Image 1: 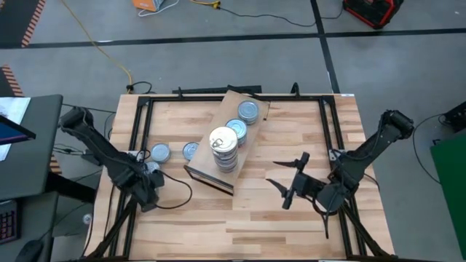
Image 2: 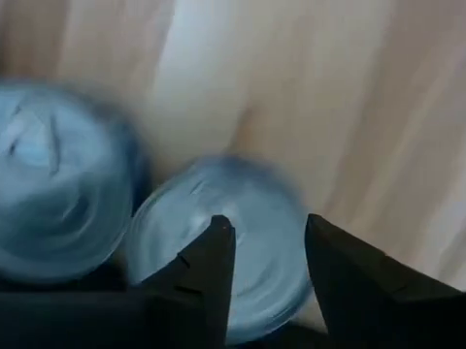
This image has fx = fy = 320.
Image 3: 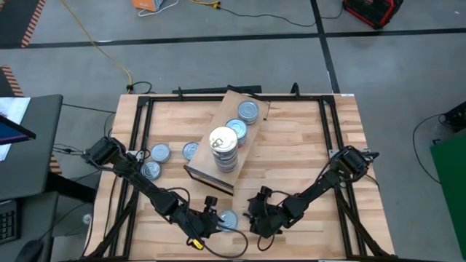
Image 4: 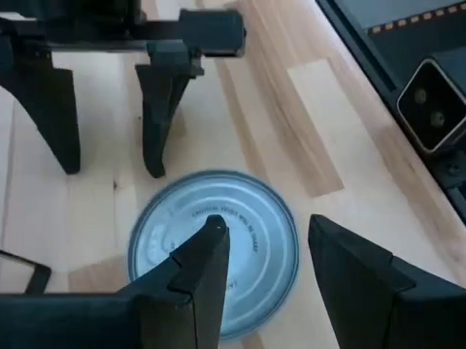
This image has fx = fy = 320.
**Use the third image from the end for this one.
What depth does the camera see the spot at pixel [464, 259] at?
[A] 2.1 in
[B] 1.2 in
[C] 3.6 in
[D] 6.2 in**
[D]

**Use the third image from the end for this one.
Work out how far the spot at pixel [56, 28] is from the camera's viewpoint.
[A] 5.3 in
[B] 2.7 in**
[A]

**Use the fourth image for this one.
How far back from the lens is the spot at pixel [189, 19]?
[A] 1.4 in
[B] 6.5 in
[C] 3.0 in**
[B]

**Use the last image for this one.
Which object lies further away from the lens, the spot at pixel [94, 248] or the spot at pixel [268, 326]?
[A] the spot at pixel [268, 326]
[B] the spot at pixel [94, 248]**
[B]

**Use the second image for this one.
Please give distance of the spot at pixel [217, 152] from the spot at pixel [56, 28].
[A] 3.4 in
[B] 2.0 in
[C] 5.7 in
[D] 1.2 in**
[A]

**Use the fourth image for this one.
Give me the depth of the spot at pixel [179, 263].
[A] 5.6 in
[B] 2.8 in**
[B]

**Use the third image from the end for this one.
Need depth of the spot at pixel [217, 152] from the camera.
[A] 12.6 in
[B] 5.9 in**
[B]

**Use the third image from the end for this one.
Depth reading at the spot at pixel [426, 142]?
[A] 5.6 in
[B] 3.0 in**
[A]

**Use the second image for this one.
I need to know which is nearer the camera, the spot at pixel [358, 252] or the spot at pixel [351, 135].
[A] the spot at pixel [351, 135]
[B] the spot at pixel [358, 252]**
[B]

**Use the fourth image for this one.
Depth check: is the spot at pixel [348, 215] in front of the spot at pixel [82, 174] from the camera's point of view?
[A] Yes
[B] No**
[A]

